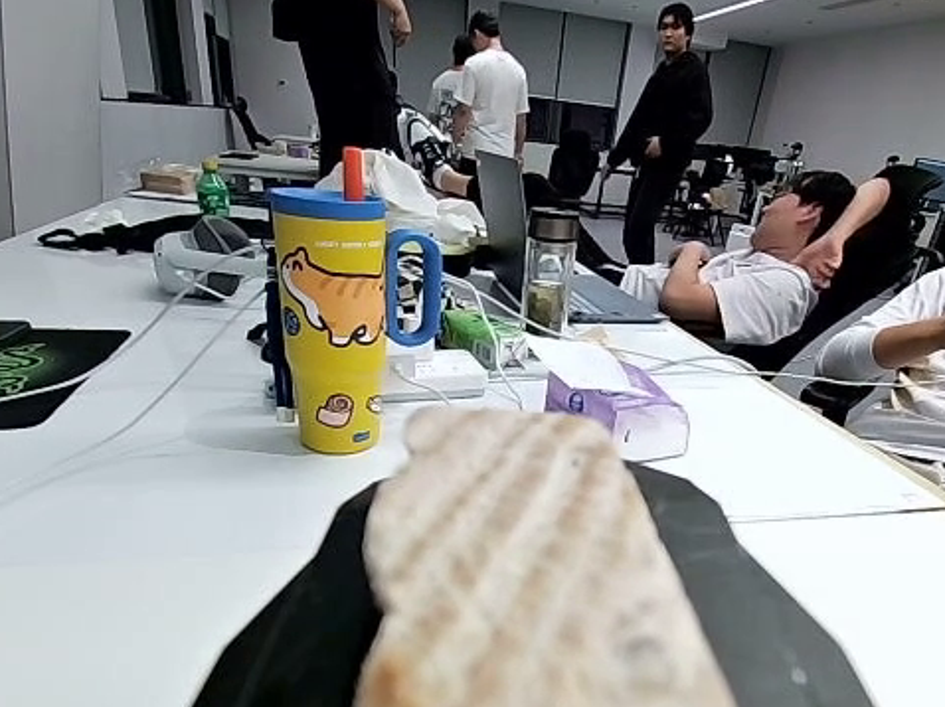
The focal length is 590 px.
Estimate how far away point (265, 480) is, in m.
0.475
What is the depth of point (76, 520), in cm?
40.7
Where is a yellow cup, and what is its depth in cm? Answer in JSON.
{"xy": [335, 251], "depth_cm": 44.3}
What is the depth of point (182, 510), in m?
0.428
